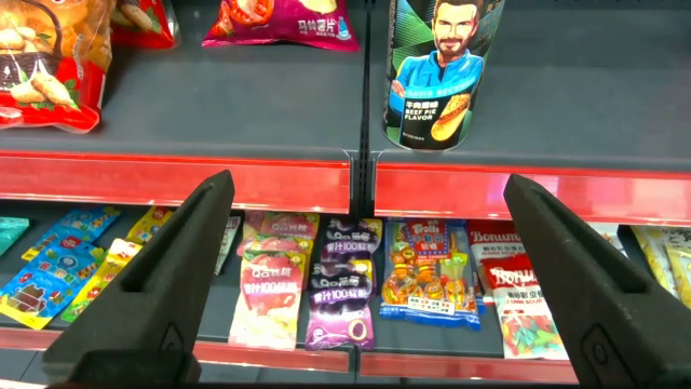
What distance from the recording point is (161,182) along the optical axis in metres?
0.269

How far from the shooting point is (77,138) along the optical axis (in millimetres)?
275

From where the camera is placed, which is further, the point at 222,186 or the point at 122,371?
the point at 222,186

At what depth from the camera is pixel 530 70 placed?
0.338m

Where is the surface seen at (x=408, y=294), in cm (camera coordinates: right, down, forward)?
(10.8, 15.5, 57.8)

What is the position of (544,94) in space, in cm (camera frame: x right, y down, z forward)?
(17.9, -9.3, 30.9)

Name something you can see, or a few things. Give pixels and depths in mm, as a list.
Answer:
- green can [443, 75]: 209 mm

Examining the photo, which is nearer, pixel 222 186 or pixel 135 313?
pixel 135 313

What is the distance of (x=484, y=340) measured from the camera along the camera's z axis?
0.558 m

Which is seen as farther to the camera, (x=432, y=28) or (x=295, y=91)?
(x=295, y=91)

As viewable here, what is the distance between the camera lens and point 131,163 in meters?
0.267

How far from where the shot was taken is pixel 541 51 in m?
0.367

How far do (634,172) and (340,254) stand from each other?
0.481 metres

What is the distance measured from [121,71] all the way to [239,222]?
40.6cm

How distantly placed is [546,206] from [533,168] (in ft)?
0.514

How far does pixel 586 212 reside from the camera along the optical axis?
0.248 m

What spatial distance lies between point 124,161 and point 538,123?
1.060 ft

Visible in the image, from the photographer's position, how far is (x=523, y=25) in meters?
0.411
